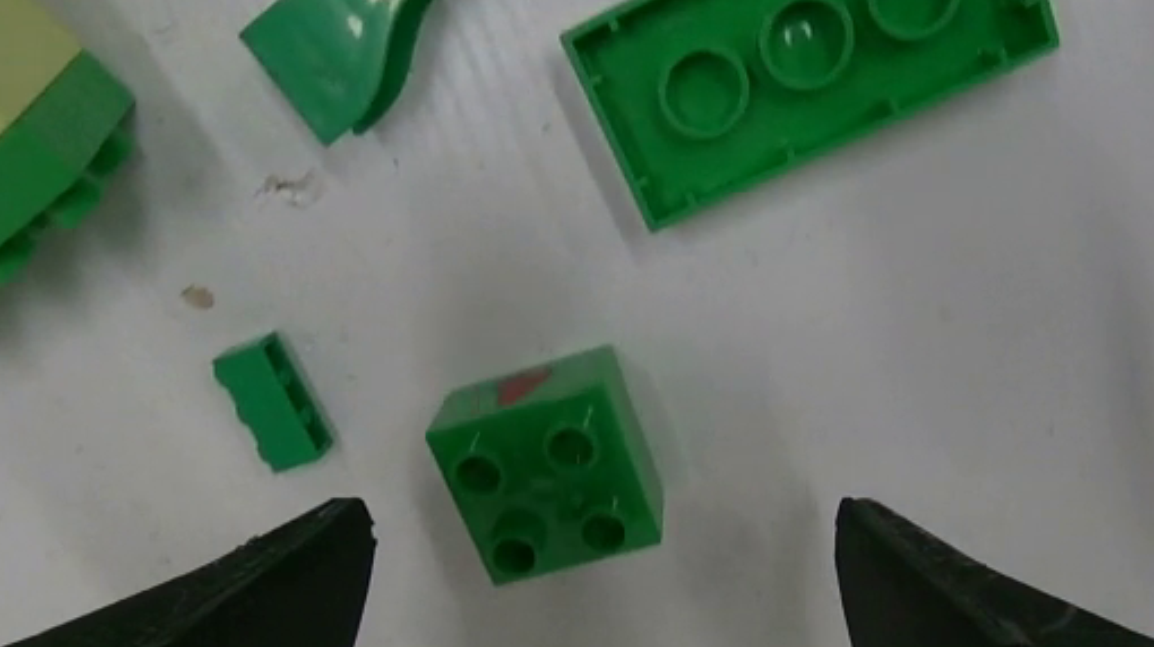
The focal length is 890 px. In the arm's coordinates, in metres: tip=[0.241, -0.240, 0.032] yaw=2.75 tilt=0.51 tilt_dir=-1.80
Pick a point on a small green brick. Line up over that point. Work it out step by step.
Small green brick: pixel (541, 453)
Spot straight below the gripper: (596, 518)
Offset right in the picture ≈ -0.008 m
Offset up in the picture ≈ 0.013 m
Picture right, in the arm's axes = (cos(yaw), sin(yaw)) = (cos(2.75), sin(2.75)) = (-0.924, 0.382)
Picture up, in the arm's axes = (-sin(yaw), cos(yaw)) = (-0.382, -0.924)
Move = offset right × picture right + offset up × picture up = -0.008 × (-0.924, 0.382) + 0.013 × (-0.382, -0.924) = (0.002, -0.015) m
Goal = tip + move = (0.241, -0.240) + (0.002, -0.015) = (0.243, -0.255) m
Length of the move = √(0.002² + (-0.015)²) = 0.015 m
Lined up before moving (within 0.02 m)? 0.015 < 0.02, so yes
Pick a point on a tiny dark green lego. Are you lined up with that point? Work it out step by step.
Tiny dark green lego: pixel (259, 374)
Spot straight below the gripper: (596, 518)
Offset right in the picture ≈ -0.061 m
Offset up in the picture ≈ 0.021 m
Picture right, in the arm's axes = (cos(yaw), sin(yaw)) = (cos(2.75), sin(2.75)) = (-0.924, 0.382)
Picture up, in the arm's axes = (-sin(yaw), cos(yaw)) = (-0.382, -0.924)
Move = offset right × picture right + offset up × picture up = -0.061 × (-0.924, 0.382) + 0.021 × (-0.382, -0.924) = (0.048, -0.043) m
Goal = tip + move = (0.241, -0.240) + (0.048, -0.043) = (0.289, -0.283) m
Length of the move = √(0.048² + (-0.043)²) = 0.064 m
Lined up (within 0.02 m)? 0.064 ≥ 0.02, so no
